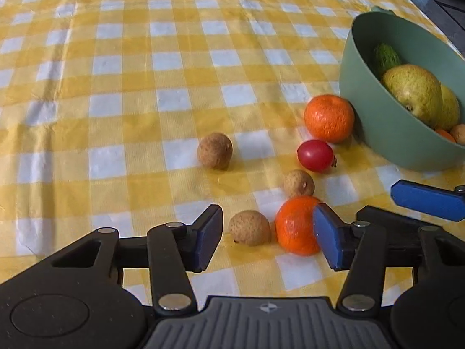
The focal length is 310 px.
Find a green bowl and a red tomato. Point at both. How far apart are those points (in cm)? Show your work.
Green bowl: pixel (386, 126), depth ≈ 25.0 cm
Red tomato: pixel (316, 154), depth ≈ 25.3 cm
Gap in the image plane ≈ 6.4 cm
Depth gap = 25.3 − 25.0 = 0.3 cm
Total distance = √(gap in the image plane² + depth gap²) = √(6.4² + 0.3²) = 6.4 cm
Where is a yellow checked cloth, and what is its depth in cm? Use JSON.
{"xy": [78, 86], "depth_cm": 24.9}
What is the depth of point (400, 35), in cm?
35.0
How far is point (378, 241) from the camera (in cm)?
8.9
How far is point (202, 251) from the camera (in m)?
0.104
